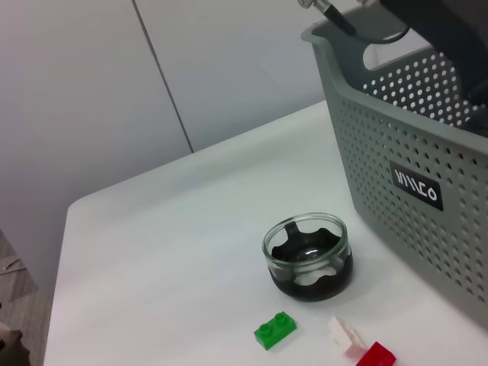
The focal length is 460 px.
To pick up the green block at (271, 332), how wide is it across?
1.7 cm
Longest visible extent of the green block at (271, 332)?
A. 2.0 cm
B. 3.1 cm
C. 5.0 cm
B
